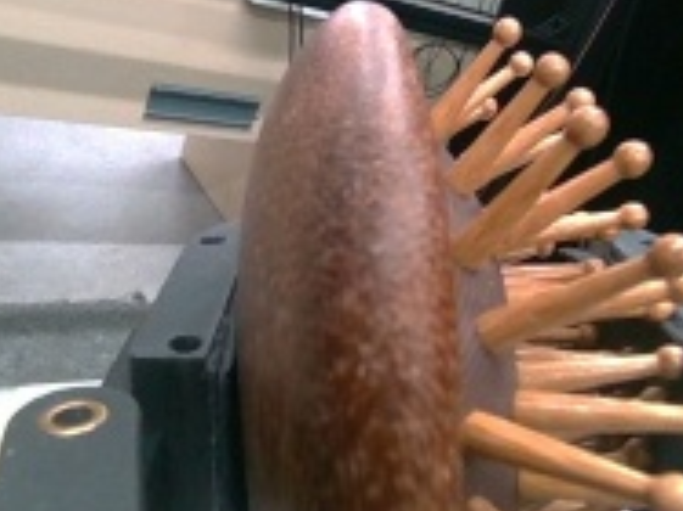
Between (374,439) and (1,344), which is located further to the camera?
(1,344)

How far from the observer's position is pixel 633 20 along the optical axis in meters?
1.265

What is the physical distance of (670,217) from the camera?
54.15 inches

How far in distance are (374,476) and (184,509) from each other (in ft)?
0.095

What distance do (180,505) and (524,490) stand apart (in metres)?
0.038

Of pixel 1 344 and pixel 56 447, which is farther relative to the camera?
pixel 1 344

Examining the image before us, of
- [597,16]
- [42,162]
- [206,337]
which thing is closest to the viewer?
[206,337]

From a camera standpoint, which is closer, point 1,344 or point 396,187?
point 396,187

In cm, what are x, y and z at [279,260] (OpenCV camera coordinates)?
(-0.6, 0.0, 7.7)

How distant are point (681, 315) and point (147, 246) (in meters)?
1.644

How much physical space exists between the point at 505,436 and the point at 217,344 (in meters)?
0.033

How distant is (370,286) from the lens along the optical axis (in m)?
0.070

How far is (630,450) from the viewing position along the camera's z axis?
0.093 metres

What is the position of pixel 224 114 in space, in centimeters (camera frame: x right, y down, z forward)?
(-21.4, -25.9, 145.4)

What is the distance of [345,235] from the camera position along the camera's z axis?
72 mm

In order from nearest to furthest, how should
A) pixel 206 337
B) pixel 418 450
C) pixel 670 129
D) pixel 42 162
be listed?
pixel 418 450 < pixel 206 337 < pixel 670 129 < pixel 42 162

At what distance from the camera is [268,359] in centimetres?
7.6

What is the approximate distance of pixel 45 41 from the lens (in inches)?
48.60

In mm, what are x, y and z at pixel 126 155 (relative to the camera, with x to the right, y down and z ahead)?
(-540, -253, 1986)

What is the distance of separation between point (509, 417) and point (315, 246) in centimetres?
3.4

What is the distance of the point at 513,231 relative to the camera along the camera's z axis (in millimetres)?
105

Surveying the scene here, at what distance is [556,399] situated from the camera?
0.298 feet
